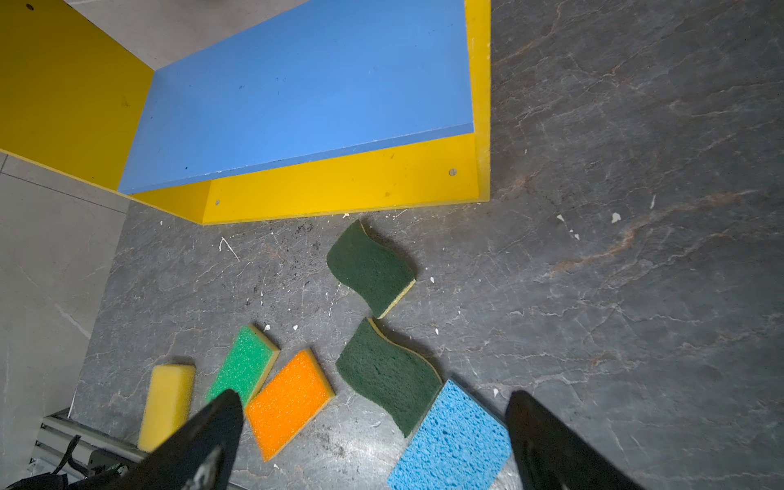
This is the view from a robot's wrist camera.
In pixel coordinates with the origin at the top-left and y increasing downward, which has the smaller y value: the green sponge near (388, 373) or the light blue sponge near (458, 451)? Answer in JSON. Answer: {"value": "the green sponge"}
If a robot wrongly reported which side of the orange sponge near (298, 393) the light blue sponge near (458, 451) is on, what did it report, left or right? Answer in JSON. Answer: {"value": "left"}
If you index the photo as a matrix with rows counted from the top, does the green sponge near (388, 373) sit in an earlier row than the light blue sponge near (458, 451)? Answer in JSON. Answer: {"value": "yes"}
